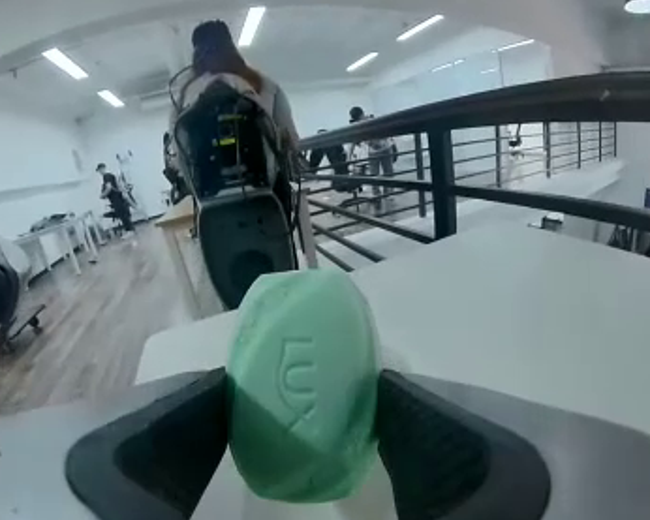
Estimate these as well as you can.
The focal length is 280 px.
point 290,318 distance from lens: 9.3 cm
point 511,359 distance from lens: 20.9 cm
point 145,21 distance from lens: 143.4 cm
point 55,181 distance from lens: 424.5 cm
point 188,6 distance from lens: 147.8 cm
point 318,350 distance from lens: 9.1 cm
